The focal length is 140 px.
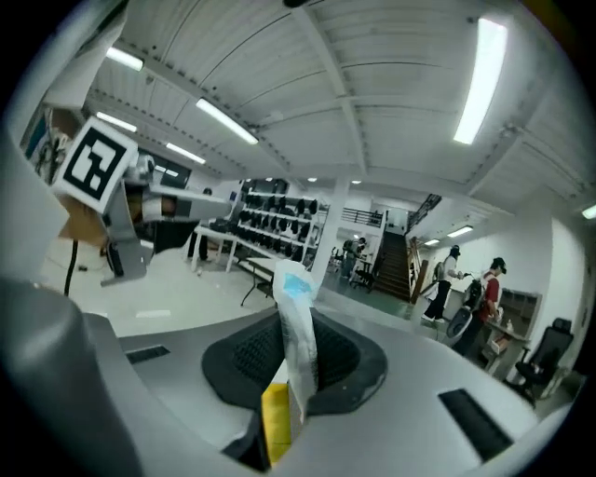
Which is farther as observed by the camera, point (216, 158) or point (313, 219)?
point (216, 158)

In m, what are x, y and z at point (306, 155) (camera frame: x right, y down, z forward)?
(0.187, -1.815, 2.780)

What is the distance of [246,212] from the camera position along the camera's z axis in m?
3.252

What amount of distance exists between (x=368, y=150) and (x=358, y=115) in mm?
728

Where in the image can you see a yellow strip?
[276,424]

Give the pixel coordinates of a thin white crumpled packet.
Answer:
[299, 341]

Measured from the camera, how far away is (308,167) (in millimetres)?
3183

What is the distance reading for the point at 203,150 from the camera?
3338 mm

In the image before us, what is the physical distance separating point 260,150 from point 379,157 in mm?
2494

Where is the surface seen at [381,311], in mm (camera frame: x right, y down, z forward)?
(1466, 1287, 2103)

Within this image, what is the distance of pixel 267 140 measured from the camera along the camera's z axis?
8.384 feet

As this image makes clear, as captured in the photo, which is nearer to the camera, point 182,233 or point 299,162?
point 182,233

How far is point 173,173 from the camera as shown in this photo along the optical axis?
13.508ft

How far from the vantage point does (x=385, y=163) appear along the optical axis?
2188 mm

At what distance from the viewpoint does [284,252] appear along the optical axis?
8.605 ft

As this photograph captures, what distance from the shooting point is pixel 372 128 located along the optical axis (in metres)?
1.562

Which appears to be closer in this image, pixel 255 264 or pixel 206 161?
pixel 255 264

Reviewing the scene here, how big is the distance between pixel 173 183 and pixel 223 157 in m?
2.648

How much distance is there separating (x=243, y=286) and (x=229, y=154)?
362.0cm
